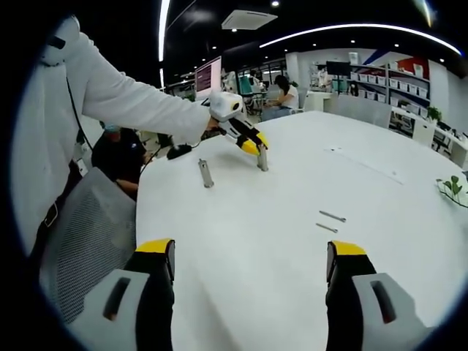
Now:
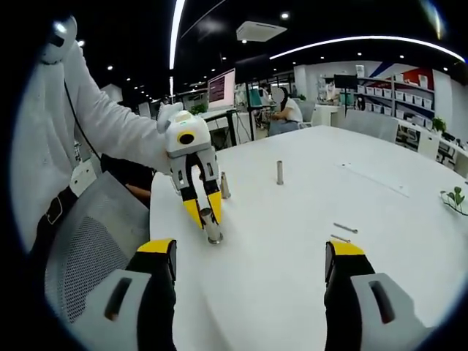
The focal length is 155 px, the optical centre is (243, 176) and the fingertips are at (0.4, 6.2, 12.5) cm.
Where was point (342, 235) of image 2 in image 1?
[329, 224]
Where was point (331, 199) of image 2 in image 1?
[319, 185]
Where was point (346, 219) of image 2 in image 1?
[335, 206]
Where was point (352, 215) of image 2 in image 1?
[342, 203]
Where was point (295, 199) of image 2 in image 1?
[281, 186]
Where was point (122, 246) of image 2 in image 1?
[111, 240]
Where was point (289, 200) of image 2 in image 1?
[275, 188]
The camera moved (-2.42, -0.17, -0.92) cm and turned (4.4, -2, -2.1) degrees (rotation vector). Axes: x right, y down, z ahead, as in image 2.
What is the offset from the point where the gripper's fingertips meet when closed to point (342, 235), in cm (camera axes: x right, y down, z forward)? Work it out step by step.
Match in image 1: (329, 224)
Lens distortion: too large to triangulate
Estimated depth ≈ 21.7 cm
Right of the camera ≈ 17.4 cm
Down from the camera ≈ 10.5 cm
Offset = (right, down, depth) − fingertips = (17.4, 10.5, 21.7) − (0.4, 6.2, 12.5) = (17.0, 4.3, 9.2) cm
Would closing now pinch that exact spot? no
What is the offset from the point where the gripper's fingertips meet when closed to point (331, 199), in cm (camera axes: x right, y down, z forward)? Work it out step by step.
Match in image 1: (319, 185)
Lens distortion: too large to triangulate
Estimated depth ≈ 31.0 cm
Right of the camera ≈ 20.1 cm
Down from the camera ≈ 5.2 cm
Offset = (right, down, depth) − fingertips = (20.1, 5.2, 31.0) − (0.4, 6.2, 12.5) = (19.7, -1.0, 18.5) cm
Would closing now pinch that exact spot? no
